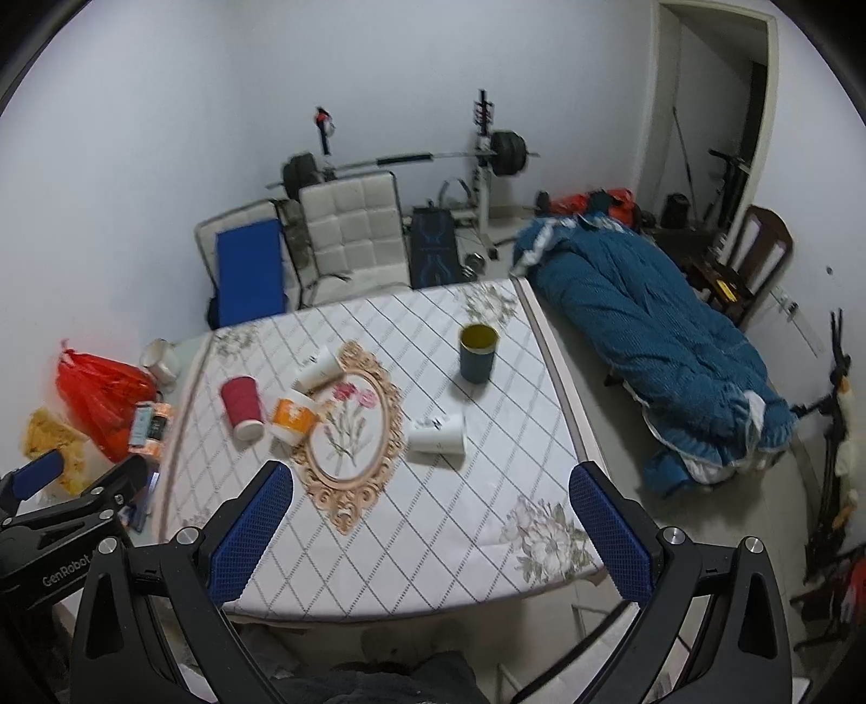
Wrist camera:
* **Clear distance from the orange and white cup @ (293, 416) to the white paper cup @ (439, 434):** 6.8 in
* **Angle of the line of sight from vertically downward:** 40°
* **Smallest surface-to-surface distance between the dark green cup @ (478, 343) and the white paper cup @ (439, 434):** 4.2 in
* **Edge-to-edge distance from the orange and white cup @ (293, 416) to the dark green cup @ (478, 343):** 10.8 in
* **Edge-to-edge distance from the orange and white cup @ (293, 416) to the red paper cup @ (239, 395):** 1.4 in
